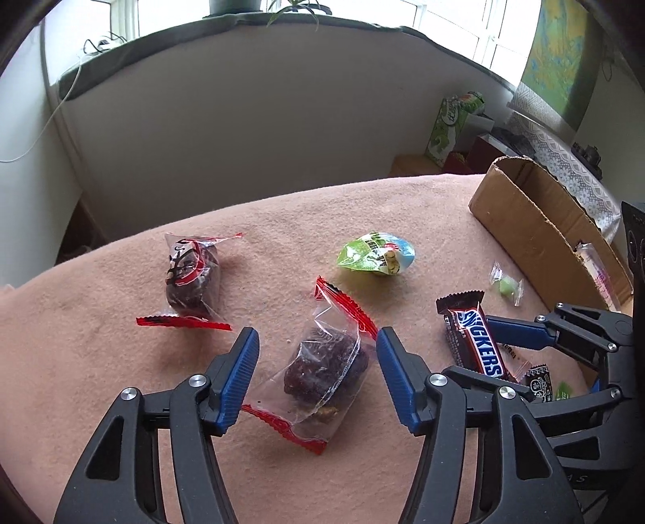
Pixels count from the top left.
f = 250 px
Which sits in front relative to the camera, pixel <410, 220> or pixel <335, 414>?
Pixel <335, 414>
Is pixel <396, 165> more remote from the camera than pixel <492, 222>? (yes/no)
Yes
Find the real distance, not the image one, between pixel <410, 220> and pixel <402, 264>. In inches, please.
2.8 inches
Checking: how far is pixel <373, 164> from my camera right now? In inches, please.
30.3 inches
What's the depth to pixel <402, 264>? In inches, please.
6.0 inches
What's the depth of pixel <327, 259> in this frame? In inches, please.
6.7 inches
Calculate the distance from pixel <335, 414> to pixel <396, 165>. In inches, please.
33.5 inches
